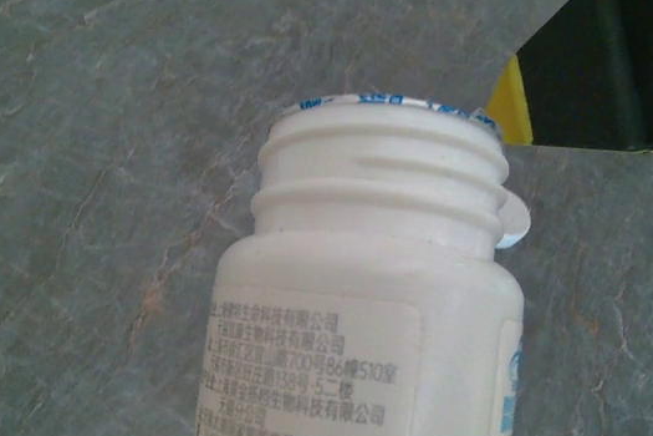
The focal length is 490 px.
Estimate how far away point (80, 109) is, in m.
0.29
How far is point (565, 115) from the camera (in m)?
0.17
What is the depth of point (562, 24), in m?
0.17
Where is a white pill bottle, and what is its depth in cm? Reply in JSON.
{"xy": [357, 388], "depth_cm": 5.3}
